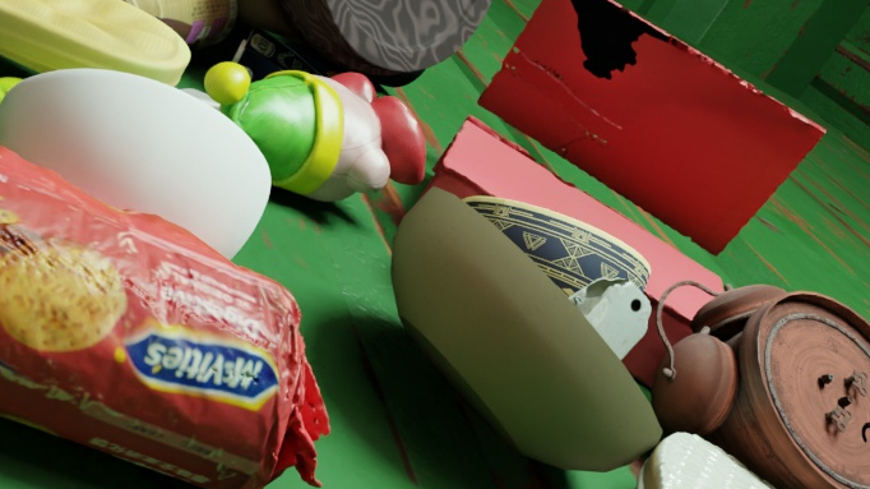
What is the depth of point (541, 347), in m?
0.514
